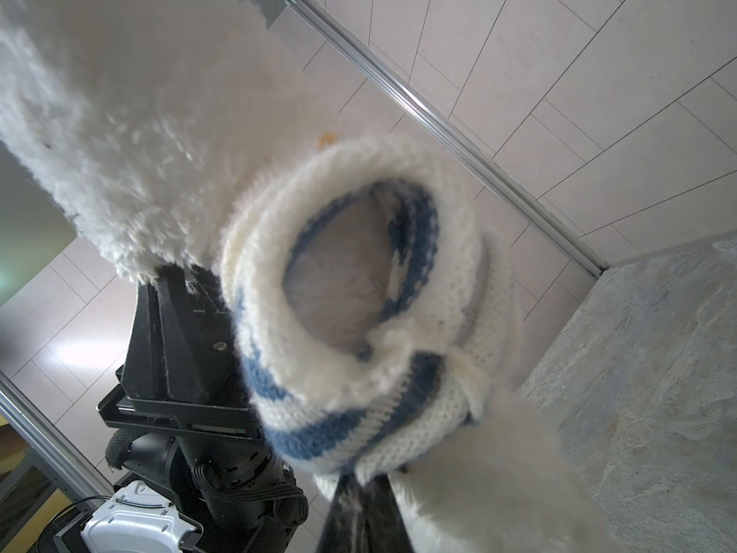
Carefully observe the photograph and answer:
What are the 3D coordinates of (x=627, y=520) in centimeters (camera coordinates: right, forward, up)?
(26.0, 30.6, -22.9)

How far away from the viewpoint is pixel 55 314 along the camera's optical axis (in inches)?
26.21

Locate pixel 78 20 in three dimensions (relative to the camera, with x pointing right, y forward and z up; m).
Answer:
(-0.067, 0.074, 0.055)

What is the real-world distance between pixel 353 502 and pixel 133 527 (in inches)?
14.28

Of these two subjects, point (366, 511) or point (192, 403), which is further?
point (192, 403)

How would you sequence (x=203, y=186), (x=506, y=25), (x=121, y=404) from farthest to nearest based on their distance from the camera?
(x=506, y=25), (x=121, y=404), (x=203, y=186)

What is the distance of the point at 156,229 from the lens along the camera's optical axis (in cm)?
10.0

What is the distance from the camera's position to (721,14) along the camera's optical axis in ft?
1.206

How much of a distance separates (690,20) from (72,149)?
22.93 inches

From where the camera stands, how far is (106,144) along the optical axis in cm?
8.3

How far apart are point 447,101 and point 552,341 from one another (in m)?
0.550

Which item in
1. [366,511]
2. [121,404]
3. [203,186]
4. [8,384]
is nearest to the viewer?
[366,511]

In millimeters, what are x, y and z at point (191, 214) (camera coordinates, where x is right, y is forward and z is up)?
(-55, 95, 17)

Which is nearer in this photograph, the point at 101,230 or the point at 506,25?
the point at 101,230

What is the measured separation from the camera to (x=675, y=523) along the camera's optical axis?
10.89 inches

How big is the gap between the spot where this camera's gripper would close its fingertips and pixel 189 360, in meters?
0.098

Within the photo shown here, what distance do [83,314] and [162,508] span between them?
0.593m

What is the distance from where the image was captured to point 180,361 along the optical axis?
5.67 inches

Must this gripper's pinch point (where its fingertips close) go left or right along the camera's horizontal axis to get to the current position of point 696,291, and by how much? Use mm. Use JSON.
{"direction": "right", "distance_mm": 456}

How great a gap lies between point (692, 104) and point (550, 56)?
19.0cm

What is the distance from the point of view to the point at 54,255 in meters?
0.681

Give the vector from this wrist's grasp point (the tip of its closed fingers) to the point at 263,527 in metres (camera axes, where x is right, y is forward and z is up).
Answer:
(-0.073, 0.125, -0.117)

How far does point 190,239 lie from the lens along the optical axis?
0.099 metres

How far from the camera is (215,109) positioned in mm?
87

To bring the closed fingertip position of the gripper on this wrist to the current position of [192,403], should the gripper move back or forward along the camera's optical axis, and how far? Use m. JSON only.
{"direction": "forward", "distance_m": 0.058}

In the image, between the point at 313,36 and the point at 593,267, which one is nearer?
the point at 593,267

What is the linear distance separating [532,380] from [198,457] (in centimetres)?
60.3
